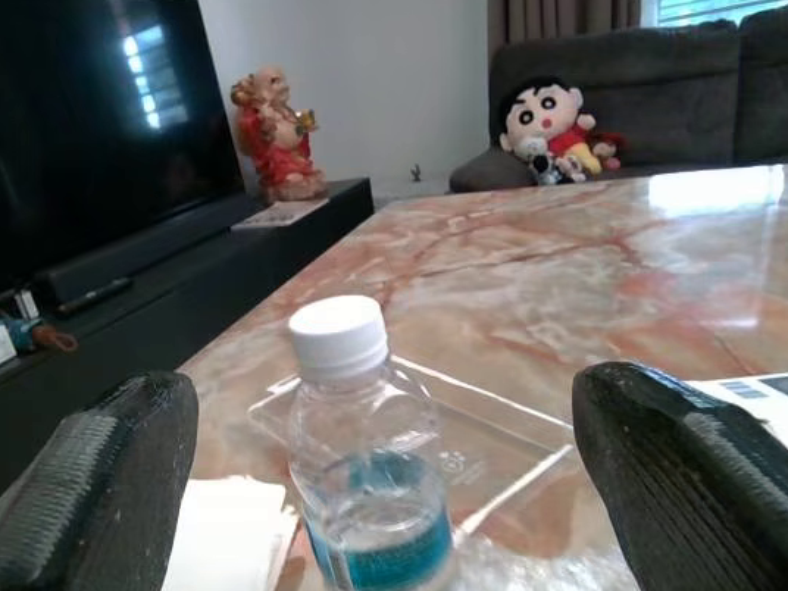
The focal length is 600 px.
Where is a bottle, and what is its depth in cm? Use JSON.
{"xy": [365, 450], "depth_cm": 19.9}
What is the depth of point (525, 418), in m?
0.342
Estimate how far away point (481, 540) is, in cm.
25.6
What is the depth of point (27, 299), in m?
1.213
